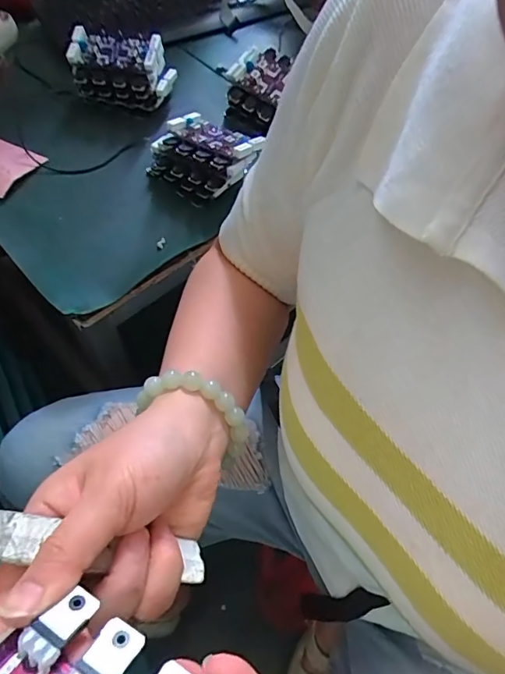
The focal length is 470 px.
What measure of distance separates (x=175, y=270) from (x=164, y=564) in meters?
0.36

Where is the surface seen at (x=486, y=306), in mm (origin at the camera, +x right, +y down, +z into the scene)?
(93, -12, 185)

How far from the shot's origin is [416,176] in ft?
0.59

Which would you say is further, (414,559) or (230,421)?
(230,421)

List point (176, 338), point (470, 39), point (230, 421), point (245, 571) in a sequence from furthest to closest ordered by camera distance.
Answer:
point (245, 571)
point (176, 338)
point (230, 421)
point (470, 39)

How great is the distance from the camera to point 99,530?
195mm

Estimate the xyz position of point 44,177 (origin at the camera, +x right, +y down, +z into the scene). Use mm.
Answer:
(-254, -195, 570)

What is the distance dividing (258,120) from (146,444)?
0.53 metres

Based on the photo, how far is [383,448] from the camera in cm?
22.6

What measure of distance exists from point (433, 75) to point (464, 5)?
0.03 m

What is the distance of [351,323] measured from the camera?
0.23 m

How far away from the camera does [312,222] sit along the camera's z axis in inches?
9.65

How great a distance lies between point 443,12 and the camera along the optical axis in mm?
187

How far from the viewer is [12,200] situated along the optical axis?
21.68 inches

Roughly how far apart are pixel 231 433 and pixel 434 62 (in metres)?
0.21

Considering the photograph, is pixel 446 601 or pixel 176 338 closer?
pixel 446 601

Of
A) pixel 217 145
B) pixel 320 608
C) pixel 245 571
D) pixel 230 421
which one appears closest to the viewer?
pixel 230 421

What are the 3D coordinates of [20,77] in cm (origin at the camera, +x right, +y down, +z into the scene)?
(-31.5, -35.2, 63.4)

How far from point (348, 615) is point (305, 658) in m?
0.47

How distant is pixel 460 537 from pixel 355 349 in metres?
0.10

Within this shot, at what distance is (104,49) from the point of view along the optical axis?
0.60 m

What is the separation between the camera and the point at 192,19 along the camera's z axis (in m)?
0.75

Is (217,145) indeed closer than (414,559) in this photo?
No
